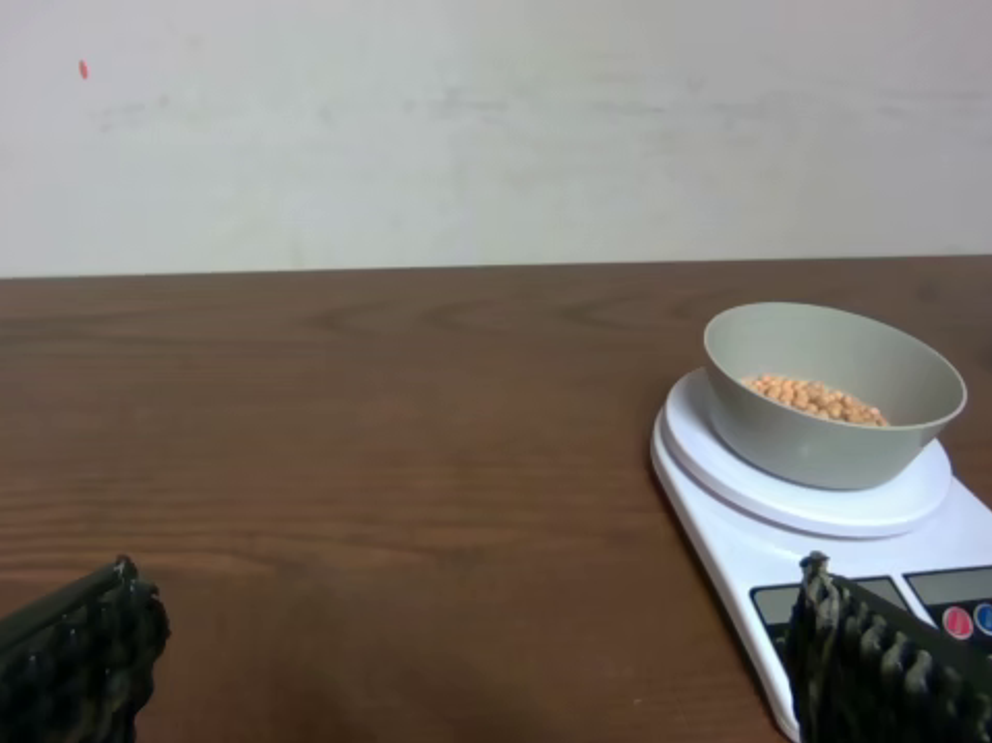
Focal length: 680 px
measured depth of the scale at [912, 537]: 30.9 centimetres
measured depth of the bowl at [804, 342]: 37.7 centimetres
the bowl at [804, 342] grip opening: 11.0 centimetres
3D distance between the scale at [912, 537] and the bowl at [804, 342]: 11.6 centimetres
